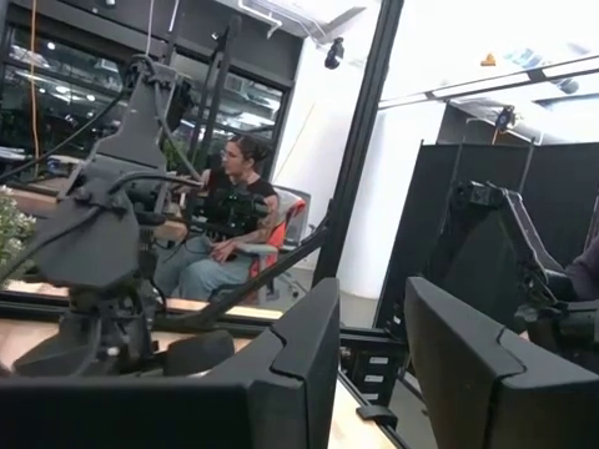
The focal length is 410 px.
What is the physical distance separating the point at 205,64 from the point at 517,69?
2.56 metres

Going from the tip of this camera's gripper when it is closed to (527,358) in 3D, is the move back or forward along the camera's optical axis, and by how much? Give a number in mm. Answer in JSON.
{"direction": "back", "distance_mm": 47}

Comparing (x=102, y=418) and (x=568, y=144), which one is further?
(x=568, y=144)

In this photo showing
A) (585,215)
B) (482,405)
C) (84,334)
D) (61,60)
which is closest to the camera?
(482,405)

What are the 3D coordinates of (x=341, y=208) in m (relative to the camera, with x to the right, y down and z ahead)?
(0.081, -0.030, 0.773)

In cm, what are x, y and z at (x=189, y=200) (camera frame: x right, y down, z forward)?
(-57.2, -12.7, 218.9)

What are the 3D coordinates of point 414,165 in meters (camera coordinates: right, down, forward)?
(0.809, -0.414, 2.770)

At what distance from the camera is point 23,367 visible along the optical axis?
27.5 cm

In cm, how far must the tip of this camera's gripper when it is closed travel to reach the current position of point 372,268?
356.1

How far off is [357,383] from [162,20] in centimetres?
365.9

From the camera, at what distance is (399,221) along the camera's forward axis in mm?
2780

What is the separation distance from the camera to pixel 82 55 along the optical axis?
3589mm

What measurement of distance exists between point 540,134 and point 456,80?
1.02 m

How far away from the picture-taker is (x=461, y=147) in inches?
94.58

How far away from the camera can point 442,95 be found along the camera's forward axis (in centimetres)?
312.1

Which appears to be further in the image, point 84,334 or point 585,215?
point 585,215

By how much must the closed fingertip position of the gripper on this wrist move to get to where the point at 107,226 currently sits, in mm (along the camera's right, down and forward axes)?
(-153, -19, 187)

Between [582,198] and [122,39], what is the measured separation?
3.64 m

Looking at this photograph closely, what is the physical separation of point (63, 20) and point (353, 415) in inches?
160.36

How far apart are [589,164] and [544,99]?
201.1cm

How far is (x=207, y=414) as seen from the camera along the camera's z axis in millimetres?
36

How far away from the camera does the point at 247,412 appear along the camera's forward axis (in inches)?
1.41

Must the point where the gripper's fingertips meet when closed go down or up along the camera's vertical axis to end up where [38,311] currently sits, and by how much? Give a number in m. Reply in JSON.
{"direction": "down", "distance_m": 0.113}

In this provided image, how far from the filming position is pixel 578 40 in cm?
244.6

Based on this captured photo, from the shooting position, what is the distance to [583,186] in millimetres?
1651

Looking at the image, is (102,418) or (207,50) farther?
(207,50)

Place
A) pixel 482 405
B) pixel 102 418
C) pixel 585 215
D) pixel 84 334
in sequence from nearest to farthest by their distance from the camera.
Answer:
1. pixel 102 418
2. pixel 482 405
3. pixel 84 334
4. pixel 585 215
